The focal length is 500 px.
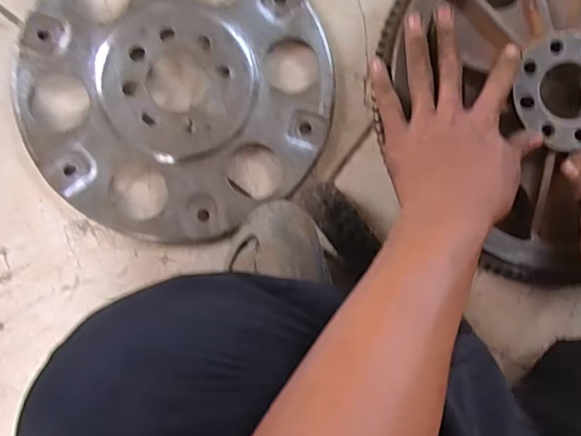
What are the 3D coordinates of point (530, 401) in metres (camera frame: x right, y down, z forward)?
(0.192, 0.146, 0.387)

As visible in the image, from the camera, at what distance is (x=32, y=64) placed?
431 mm

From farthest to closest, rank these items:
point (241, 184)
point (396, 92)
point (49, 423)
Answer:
point (241, 184), point (396, 92), point (49, 423)

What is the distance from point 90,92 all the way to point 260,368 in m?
0.294

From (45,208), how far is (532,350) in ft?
1.470

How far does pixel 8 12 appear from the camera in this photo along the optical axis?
44.0 cm

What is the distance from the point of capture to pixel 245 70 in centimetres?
43.4

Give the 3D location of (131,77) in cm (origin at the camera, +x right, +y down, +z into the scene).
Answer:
(-13.2, -11.7, 43.0)

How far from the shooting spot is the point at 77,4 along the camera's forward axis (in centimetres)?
43.6

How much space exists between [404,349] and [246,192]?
23.6 centimetres

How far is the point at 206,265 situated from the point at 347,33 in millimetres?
242

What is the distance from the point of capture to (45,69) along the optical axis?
1.410ft

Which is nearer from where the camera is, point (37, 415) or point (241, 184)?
point (37, 415)

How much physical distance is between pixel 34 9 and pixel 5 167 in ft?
0.440

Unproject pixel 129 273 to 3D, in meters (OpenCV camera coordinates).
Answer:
(-0.136, 0.047, 0.436)

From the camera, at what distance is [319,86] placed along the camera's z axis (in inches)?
17.46

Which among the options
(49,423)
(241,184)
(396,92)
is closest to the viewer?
(49,423)

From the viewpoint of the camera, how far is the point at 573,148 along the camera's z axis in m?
0.411

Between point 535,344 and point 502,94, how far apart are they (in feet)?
0.753

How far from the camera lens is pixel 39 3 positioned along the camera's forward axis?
0.435m

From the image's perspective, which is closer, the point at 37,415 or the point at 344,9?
the point at 37,415

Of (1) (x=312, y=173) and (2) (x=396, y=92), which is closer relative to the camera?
(2) (x=396, y=92)

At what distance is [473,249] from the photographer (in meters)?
0.299
